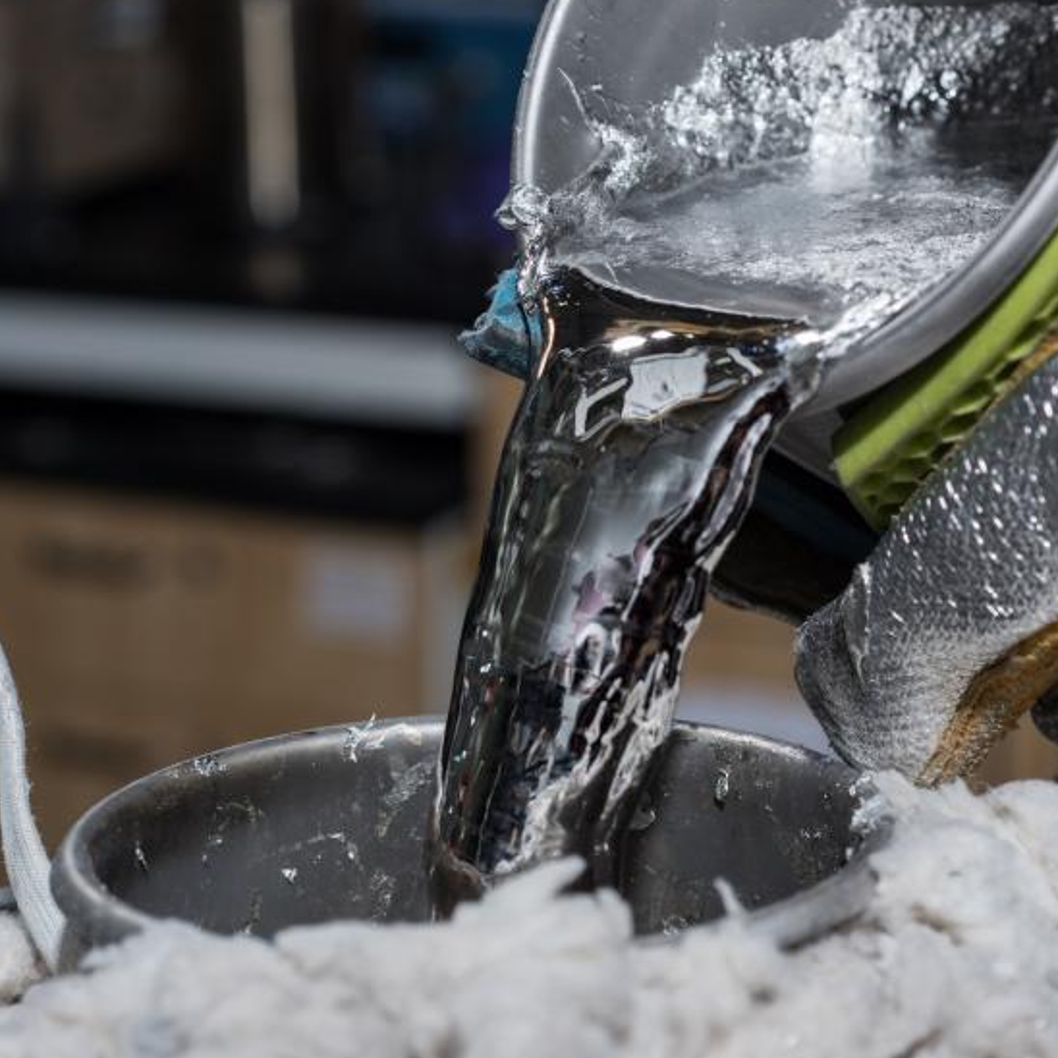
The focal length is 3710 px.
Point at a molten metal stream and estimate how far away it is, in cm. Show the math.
Location: (599, 568)
Edges: (446, 906), (680, 315)
Size in pixels = sqrt((680 - 446)**2 + (906 - 315)**2) = 636 px
Actual size ~ 10.5 cm
Depth = focal length * actual size / size in pixels = 3710 * 10.5 / 636 = 61.2 cm
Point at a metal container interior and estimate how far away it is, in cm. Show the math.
Location: (379, 809)
Edges: (58, 854), (879, 829)
Size in pixels = sqrt((879 - 58)**2 + (854 - 829)**2) = 821 px
Actual size ~ 14.2 cm
Depth = focal length * actual size / size in pixels = 3710 * 14.2 / 821 = 64.2 cm
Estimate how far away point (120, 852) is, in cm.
61.1
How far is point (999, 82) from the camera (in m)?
0.691
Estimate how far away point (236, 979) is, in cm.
54.3
